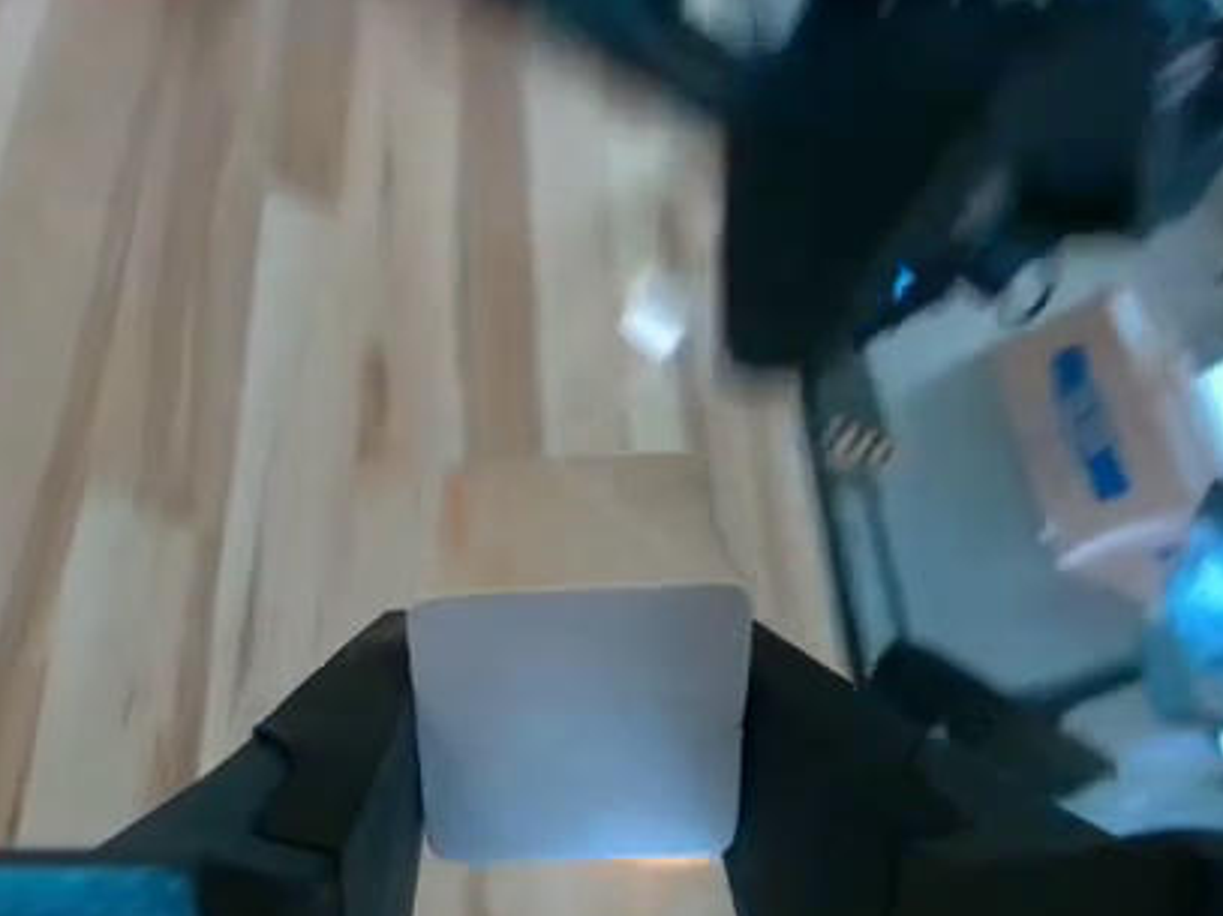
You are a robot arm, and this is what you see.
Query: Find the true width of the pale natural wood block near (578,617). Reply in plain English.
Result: The width of the pale natural wood block near (578,617) is 29 millimetres.
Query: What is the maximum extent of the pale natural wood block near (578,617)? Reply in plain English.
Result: Measured along its longest side, the pale natural wood block near (578,617) is about 43 millimetres.
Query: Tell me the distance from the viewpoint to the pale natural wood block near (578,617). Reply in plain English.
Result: Measured from the camera, the pale natural wood block near (578,617) is 84 millimetres away.
